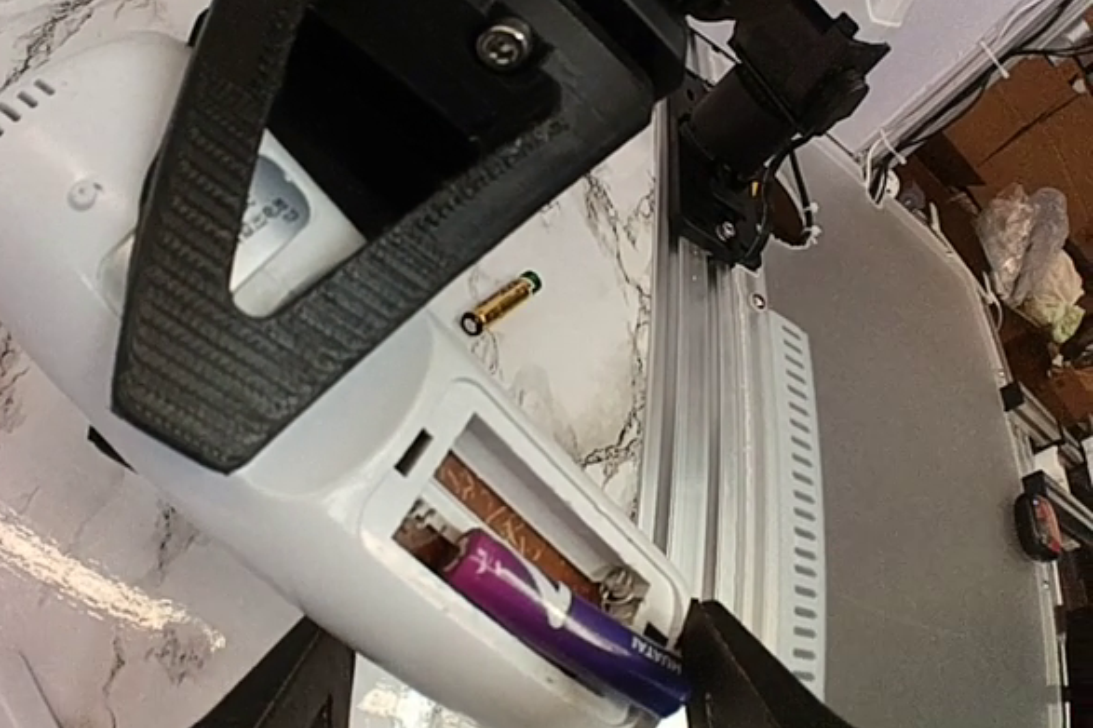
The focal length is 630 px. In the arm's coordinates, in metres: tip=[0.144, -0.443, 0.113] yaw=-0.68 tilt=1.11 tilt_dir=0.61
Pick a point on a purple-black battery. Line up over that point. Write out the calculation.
Purple-black battery: at (563, 619)
Where the gripper would land: (515, 637)
Error right in the image ≈ -0.002 m
Error up in the image ≈ 0.001 m
Image right, in the arm's axes = (cos(yaw), sin(yaw)) = (cos(-0.68), sin(-0.68)) = (0.778, -0.629)
Image up, in the arm's axes = (-sin(yaw), cos(yaw)) = (0.629, 0.778)
Move = error right * image right + error up * image up = -0.002 * (0.778, -0.629) + 0.001 * (0.629, 0.778) = (-0.001, 0.002) m
Goal = tip + move = (0.144, -0.443) + (-0.001, 0.002) = (0.143, -0.441) m
Distance to move = sqrt((-0.001)^2 + 0.002^2) = 0.002 m
Lined up to begin with (within 0.02 m)? 0.002 < 0.02, so yes
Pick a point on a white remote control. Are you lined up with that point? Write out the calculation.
White remote control: at (53, 280)
Where the gripper would land: (515, 637)
Error right in the image ≈ -0.073 m
Error up in the image ≈ 0.025 m
Image right, in the arm's axes = (cos(yaw), sin(yaw)) = (cos(-0.68), sin(-0.68)) = (0.778, -0.629)
Image up, in the arm's axes = (-sin(yaw), cos(yaw)) = (0.629, 0.778)
Move = error right * image right + error up * image up = -0.073 * (0.778, -0.629) + 0.025 * (0.629, 0.778) = (-0.041, 0.065) m
Goal = tip + move = (0.144, -0.443) + (-0.041, 0.065) = (0.103, -0.378) m
Distance to move = sqrt((-0.041)^2 + 0.065^2) = 0.077 m
Lined up (within 0.02 m)? 0.077 >= 0.02, so no
